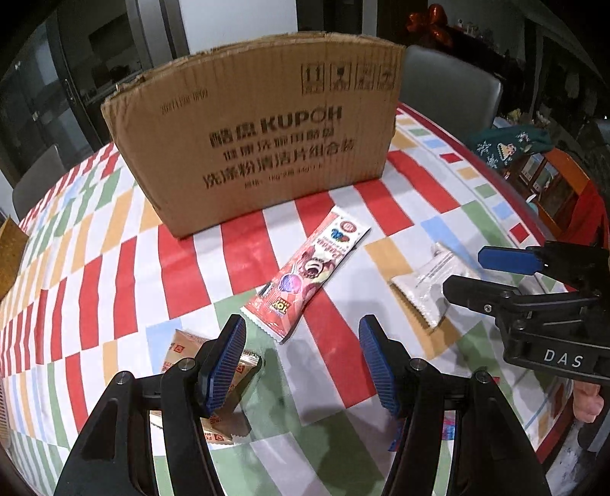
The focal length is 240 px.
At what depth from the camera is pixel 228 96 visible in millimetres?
119

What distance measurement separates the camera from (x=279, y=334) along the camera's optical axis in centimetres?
15.8

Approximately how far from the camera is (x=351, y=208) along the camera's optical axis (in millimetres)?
220

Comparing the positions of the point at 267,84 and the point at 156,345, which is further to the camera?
the point at 156,345

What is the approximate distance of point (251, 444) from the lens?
12.0 centimetres

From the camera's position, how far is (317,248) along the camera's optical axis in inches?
7.24

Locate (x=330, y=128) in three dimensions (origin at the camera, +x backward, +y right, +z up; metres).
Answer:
(-0.167, 0.023, 0.106)

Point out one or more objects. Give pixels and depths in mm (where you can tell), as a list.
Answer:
- open cardboard box (259, 141): 157 mm
- long red snack packet (309, 275): 172 mm
- striped tablecloth (95, 290)

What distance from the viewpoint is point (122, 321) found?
16.8cm

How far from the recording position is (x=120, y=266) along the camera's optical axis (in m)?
0.199

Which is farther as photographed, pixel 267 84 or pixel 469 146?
pixel 469 146

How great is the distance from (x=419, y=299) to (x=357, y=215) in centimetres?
9.9

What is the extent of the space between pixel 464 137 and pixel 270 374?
2.364 feet

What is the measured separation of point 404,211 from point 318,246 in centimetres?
10.2

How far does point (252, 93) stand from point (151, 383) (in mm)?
168

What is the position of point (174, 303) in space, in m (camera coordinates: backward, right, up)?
(-0.177, -0.109, -0.037)

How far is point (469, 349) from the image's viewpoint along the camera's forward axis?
0.143 metres
